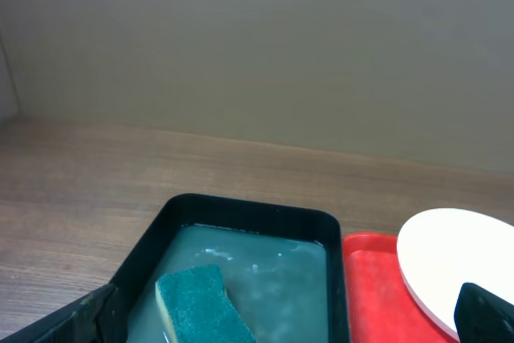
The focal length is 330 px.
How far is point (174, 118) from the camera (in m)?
0.628
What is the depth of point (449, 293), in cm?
33.1
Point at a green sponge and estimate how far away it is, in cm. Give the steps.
Pixel: (212, 338)
Edge pixels: (167, 333), (235, 311)
Size in pixels = sqrt((235 - 167)**2 + (333 - 311)**2) = 71 px
True size ~ 5.2 cm
Distance from the camera = focal length * true size / size in pixels = 330 * 5.2 / 71 = 24.2 cm
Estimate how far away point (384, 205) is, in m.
0.480
